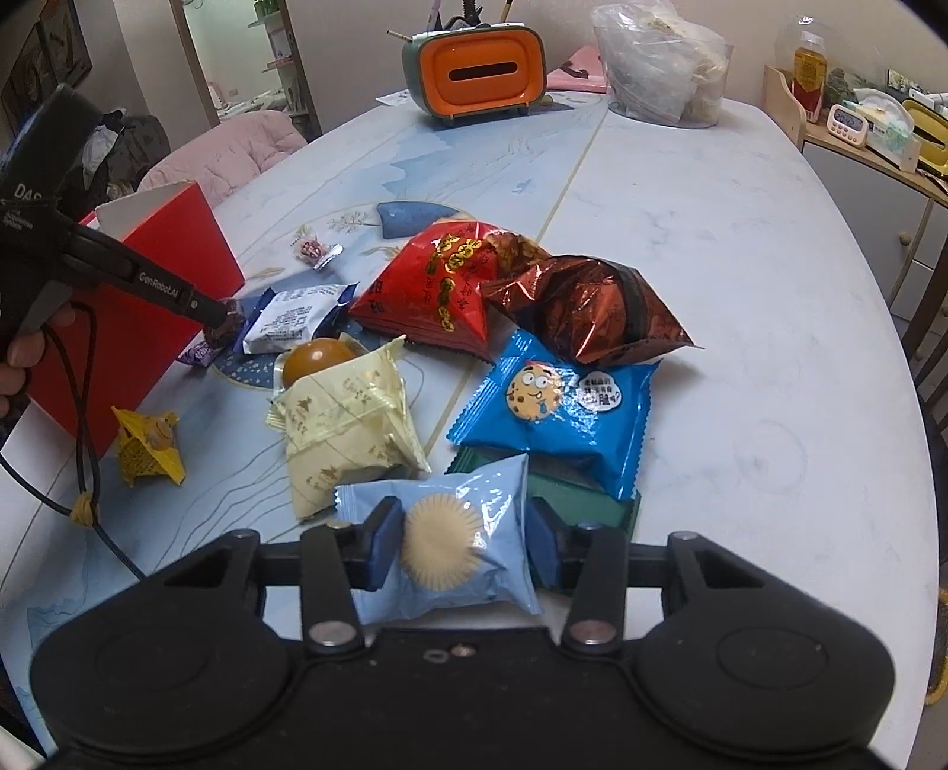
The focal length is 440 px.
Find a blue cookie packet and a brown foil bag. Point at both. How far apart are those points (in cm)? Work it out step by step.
Blue cookie packet: at (563, 408), depth ≈ 18.2 cm
Brown foil bag: at (586, 308), depth ≈ 18.7 cm
Gap in the image plane ≈ 4.5 cm
Depth gap = 18.7 - 18.2 = 0.5 cm
Straight-line distance = √(gap in the image plane² + depth gap²) = √(4.5² + 0.5²) = 4.5 cm
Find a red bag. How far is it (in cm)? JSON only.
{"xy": [438, 291], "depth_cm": 21.5}
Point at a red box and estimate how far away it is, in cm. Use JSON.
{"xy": [136, 346], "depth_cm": 26.3}
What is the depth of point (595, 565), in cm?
7.8
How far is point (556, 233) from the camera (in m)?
0.323
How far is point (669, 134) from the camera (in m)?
0.468
